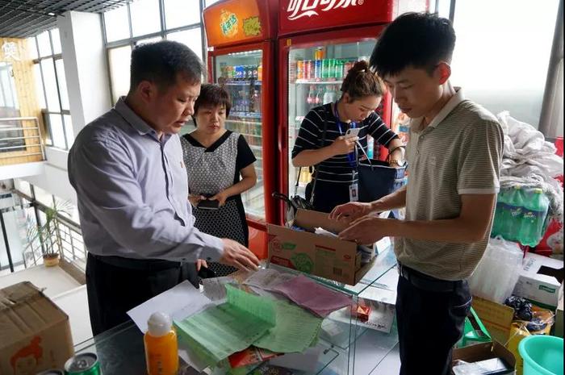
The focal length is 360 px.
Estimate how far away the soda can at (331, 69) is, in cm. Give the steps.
Endpoints: (332, 58), (331, 79)
Physical span ≈ 17.5 cm
Span in pixels = √((332 - 331)² + (79 - 58)²) = 21 px
Distance from the camera = focal length · physical span / span in pixels = 360 · 17.5 / 21 = 300.0 cm
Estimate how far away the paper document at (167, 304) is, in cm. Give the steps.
Endpoints: (133, 321), (202, 286)
Physical span ≈ 25.8 cm
Span in pixels = √((202 - 133)² + (321 - 286)²) = 77 px
Distance from the camera = focal length · physical span / span in pixels = 360 · 25.8 / 77 = 120.6 cm
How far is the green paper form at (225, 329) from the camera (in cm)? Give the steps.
Endpoints: (191, 356), (268, 298)
Physical span ≈ 29.0 cm
Span in pixels = √((268 - 191)² + (356 - 298)²) = 96 px
Distance from the camera = focal length · physical span / span in pixels = 360 · 29.0 / 96 = 108.8 cm
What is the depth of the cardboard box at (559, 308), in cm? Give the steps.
Endpoints: (561, 286), (560, 337)
Physical span ≈ 30.2 cm
Span in pixels = √((561 - 560)² + (337 - 286)²) = 51 px
Distance from the camera = focal length · physical span / span in pixels = 360 · 30.2 / 51 = 213.2 cm
